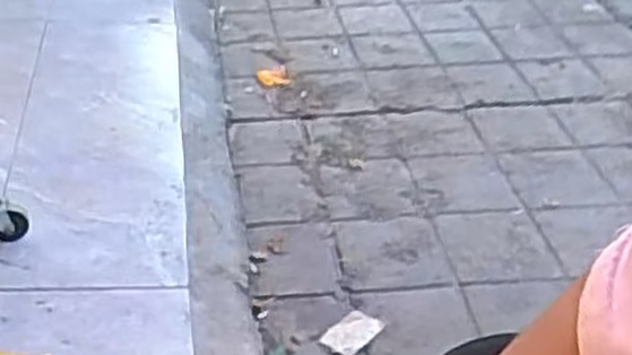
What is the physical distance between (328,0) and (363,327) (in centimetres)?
91.7

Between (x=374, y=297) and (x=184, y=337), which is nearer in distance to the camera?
(x=184, y=337)

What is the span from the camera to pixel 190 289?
3.366 ft

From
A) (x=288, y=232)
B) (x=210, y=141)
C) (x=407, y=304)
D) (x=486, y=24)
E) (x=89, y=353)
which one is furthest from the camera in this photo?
(x=486, y=24)

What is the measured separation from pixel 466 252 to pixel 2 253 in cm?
56.5

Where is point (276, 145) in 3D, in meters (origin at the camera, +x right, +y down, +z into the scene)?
(-0.061, -0.050, 1.384)

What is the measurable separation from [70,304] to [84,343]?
0.06m

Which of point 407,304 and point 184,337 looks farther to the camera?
point 407,304

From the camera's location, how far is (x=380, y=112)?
1434 mm

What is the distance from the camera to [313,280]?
1.11 metres

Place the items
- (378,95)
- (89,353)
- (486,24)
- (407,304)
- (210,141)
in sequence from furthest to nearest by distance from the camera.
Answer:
1. (486,24)
2. (378,95)
3. (210,141)
4. (407,304)
5. (89,353)

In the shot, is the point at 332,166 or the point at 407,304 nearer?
the point at 407,304

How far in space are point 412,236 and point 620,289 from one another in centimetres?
84.0

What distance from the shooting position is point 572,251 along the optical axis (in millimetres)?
1166

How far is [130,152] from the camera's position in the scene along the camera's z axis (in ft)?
4.11

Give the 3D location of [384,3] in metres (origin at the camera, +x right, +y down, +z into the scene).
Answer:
(0.135, -0.342, 1.769)

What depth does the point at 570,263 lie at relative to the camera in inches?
45.26

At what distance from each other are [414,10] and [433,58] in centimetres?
19.4

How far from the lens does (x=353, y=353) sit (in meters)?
1.01

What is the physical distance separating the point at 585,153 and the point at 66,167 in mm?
738

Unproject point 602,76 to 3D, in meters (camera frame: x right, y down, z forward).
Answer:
(0.469, -0.167, 1.497)

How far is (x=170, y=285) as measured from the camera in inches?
40.69

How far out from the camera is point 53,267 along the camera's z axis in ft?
3.41
